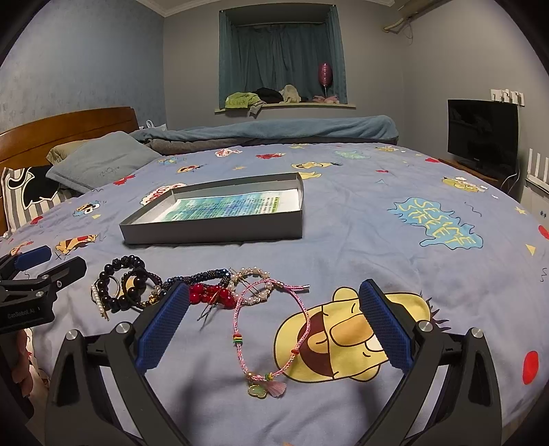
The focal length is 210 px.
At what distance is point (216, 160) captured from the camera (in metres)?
0.882

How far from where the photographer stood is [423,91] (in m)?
1.406

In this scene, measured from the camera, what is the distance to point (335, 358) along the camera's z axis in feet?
0.408

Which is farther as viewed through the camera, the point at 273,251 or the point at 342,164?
the point at 342,164

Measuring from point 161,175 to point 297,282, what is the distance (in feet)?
2.576

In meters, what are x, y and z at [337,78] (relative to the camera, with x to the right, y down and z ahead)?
(0.779, -1.730, 1.958)

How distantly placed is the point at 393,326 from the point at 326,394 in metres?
0.081

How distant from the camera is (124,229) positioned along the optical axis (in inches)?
11.12

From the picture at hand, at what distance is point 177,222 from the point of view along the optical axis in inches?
10.38

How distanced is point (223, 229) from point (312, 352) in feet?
0.596

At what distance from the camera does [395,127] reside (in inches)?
41.48

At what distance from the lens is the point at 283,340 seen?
13.8 cm

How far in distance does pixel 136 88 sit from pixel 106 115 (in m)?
0.621

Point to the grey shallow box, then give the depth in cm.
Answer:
(219, 230), 26.3 cm

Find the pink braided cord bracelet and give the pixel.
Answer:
(271, 329)

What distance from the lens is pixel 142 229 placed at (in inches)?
10.86

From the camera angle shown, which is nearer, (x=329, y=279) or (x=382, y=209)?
(x=329, y=279)

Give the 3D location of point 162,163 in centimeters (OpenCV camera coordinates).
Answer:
(-55.3, -31.3, 94.2)

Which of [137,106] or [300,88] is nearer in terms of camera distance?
[137,106]
